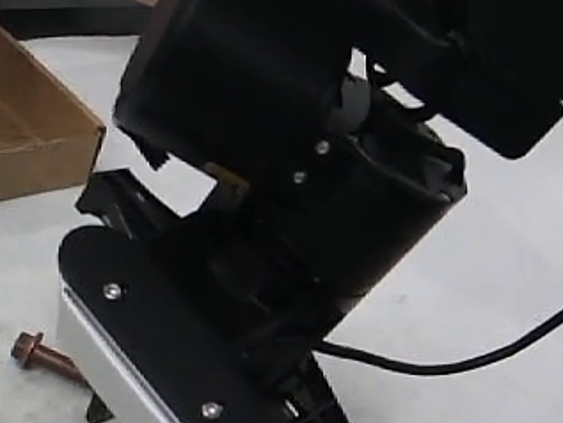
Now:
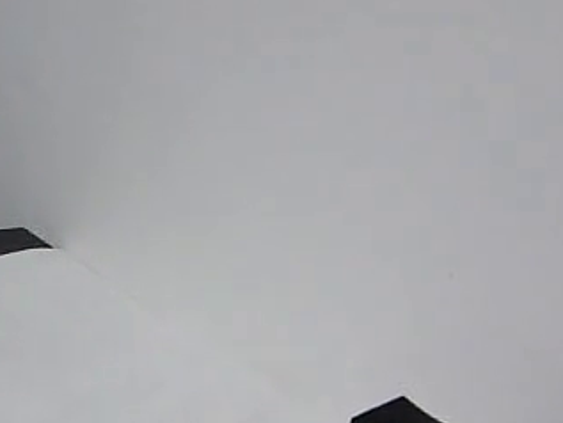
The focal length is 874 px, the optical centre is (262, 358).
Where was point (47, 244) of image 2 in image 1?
hidden
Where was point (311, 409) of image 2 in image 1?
out of view
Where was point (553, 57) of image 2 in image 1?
out of view
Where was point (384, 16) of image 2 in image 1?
out of view
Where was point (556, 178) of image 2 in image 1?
out of view
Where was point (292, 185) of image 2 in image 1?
out of view
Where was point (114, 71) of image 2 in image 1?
out of view
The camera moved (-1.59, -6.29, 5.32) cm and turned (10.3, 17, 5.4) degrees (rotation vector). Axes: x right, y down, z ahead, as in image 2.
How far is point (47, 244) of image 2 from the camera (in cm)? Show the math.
Match in image 1: hidden, so can't triangulate
Depth ≈ 89.9 cm
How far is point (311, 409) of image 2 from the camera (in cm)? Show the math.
Match in image 1: out of view, so can't triangulate
Depth ≈ 79.1 cm
